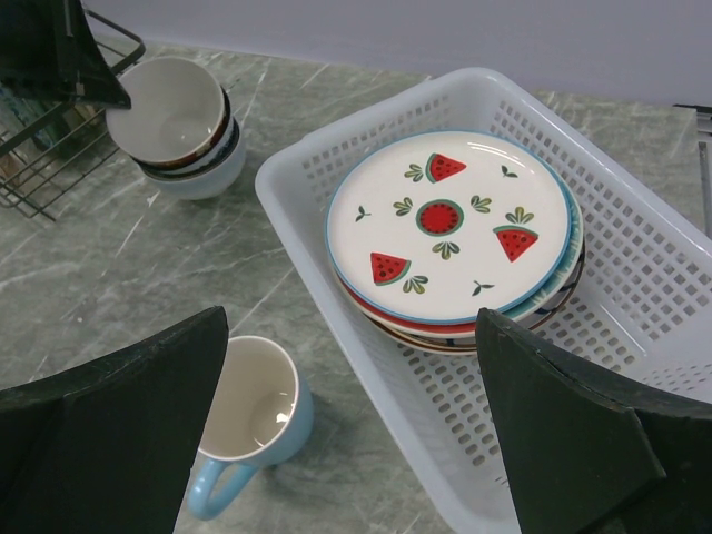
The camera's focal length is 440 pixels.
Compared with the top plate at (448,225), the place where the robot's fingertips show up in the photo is lower.
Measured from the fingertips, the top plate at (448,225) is 25 centimeters away.
